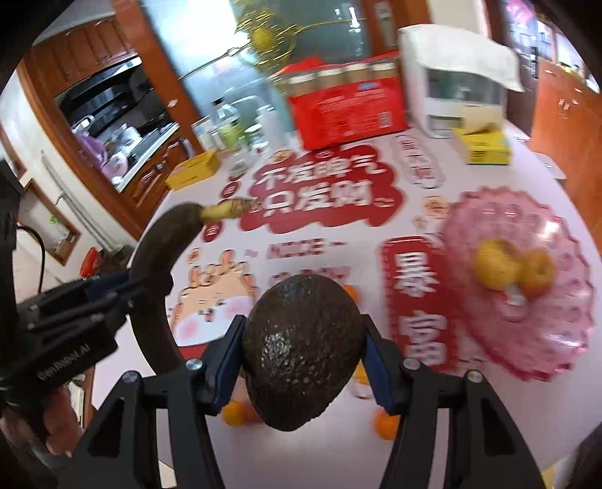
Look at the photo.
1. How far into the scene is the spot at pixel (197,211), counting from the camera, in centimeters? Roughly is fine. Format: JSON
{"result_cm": 14}
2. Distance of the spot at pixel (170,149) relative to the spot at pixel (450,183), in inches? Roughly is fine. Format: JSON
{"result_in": 74}
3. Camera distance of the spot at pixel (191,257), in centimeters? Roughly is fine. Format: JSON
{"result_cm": 44}
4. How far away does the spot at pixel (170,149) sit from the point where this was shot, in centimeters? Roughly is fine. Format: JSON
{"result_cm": 147}
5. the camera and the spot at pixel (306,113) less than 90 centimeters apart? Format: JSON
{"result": true}
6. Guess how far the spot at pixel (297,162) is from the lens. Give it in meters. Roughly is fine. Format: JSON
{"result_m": 0.53}
